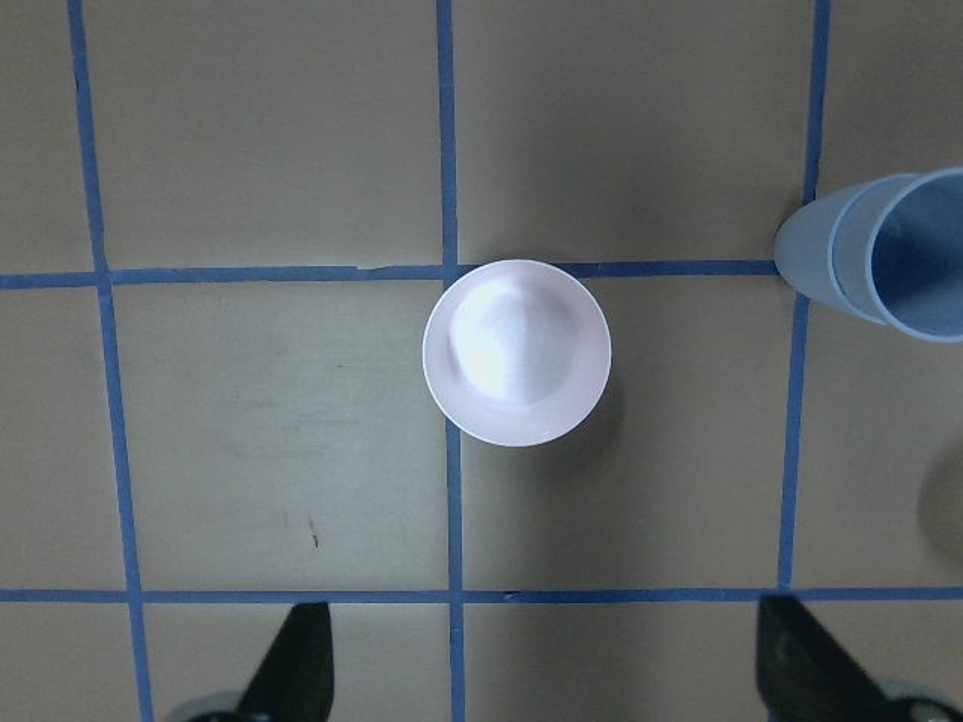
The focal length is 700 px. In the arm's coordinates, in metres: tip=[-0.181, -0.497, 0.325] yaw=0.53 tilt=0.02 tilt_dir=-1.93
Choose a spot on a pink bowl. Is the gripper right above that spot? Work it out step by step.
Pink bowl: at (516, 351)
Spot straight below the gripper: (512, 388)
Gap right in the picture ≈ 0.004 m
Gap up in the picture ≈ 0.026 m
Picture right, in the arm's axes = (cos(yaw), sin(yaw)) = (cos(0.53), sin(0.53)) = (0.863, 0.506)
Picture up, in the arm's axes = (-sin(yaw), cos(yaw)) = (-0.506, 0.863)
Move = gap right × picture right + gap up × picture up = 0.004 × (0.863, 0.506) + 0.026 × (-0.506, 0.863) = (-0.010, 0.024) m
Target = tip + move = (-0.181, -0.497) + (-0.010, 0.024) = (-0.191, -0.473) m
Length of the move = √((-0.010)² + 0.024²) = 0.026 m
Lined up (within 0.02 m)? 0.026 ≥ 0.02, so no
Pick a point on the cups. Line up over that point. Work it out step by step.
Cups: at (888, 257)
Spot straight below the gripper: (512, 388)
Gap right in the picture ≈ 0.234 m
Gap up in the picture ≈ 0.083 m
Picture right, in the arm's axes = (cos(yaw), sin(yaw)) = (cos(0.53), sin(0.53)) = (0.863, 0.506)
Picture up, in the arm's axes = (-sin(yaw), cos(yaw)) = (-0.506, 0.863)
Move = gap right × picture right + gap up × picture up = 0.234 × (0.863, 0.506) + 0.083 × (-0.506, 0.863) = (0.160, 0.190) m
Target = tip + move = (-0.181, -0.497) + (0.160, 0.190) = (-0.021, -0.307) m
Length of the move = √(0.160² + 0.190²) = 0.248 m
Lined up to begin with (within 0.02 m)? 0.248 ≥ 0.02, so no
